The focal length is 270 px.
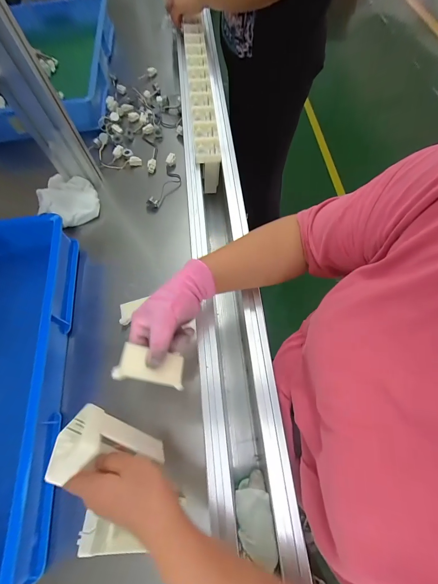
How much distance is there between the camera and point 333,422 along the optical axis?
23.2 cm

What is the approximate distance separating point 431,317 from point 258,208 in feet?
4.67

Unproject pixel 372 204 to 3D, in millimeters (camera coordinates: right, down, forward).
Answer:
(141, -81, 250)

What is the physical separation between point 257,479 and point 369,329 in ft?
1.02

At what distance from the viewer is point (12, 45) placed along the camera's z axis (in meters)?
0.45

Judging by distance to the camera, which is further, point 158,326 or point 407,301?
point 158,326

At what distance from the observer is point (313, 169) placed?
1.56 meters

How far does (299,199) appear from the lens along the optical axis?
165.9 centimetres

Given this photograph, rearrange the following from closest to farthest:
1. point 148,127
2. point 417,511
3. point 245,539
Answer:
point 417,511, point 245,539, point 148,127

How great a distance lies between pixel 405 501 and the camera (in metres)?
0.17

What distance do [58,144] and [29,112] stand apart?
0.235 ft

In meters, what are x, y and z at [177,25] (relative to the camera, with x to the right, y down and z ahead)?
(-0.119, -0.763, 0.779)

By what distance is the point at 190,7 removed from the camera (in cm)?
69.6

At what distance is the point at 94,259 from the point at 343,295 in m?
0.57

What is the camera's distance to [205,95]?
0.62 m

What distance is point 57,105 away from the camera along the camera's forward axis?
0.54m

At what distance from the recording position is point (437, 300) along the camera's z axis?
183 mm

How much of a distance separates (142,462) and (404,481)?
22.4cm

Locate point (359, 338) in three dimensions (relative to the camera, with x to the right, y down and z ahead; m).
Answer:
(0.116, 0.038, 0.226)

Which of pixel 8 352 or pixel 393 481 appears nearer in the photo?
pixel 393 481

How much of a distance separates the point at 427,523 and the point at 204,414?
262 millimetres

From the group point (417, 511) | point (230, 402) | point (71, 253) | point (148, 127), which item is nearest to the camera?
point (417, 511)

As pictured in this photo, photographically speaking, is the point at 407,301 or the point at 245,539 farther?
the point at 245,539
